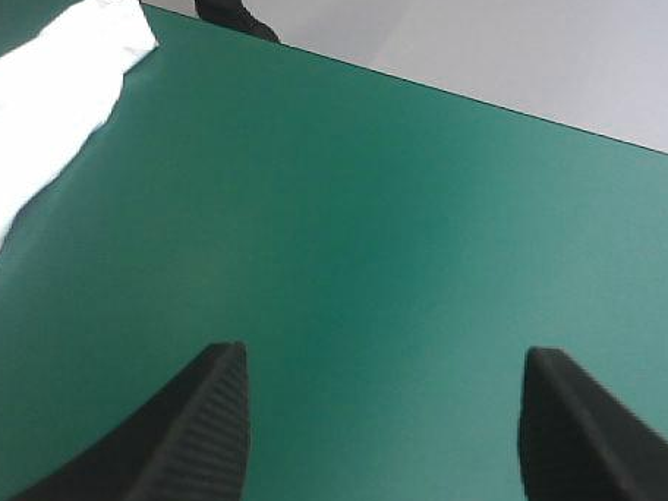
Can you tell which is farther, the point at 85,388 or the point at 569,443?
the point at 85,388

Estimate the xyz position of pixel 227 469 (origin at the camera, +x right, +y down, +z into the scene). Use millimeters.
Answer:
(-16, 33, 112)

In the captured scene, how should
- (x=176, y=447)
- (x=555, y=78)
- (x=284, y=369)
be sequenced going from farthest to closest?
(x=555, y=78) → (x=284, y=369) → (x=176, y=447)

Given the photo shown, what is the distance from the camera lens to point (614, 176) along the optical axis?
607 millimetres

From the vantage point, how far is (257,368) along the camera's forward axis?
524 mm

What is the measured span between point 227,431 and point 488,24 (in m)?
2.025

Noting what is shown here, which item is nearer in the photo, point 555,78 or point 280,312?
point 280,312

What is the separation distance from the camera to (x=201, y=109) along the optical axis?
2.269ft

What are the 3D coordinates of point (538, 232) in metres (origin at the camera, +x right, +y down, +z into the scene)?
(0.165, -0.015, 0.578)

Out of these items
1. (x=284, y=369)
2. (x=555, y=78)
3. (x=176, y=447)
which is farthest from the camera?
(x=555, y=78)

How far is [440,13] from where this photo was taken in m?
2.013

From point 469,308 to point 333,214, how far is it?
0.461 feet

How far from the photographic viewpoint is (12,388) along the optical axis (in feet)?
1.736

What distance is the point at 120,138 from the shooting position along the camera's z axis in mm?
674

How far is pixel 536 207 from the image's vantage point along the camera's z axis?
23.37 inches

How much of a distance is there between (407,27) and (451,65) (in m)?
0.204

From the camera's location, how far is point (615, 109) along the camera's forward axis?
1737 mm

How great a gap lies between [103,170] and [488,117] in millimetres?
351

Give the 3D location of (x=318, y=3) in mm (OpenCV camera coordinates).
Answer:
(-45, -719, 2079)

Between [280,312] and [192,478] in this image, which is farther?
[280,312]

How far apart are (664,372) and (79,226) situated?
465mm

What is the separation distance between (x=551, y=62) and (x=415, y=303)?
4.941 ft

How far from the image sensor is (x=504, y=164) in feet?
2.046
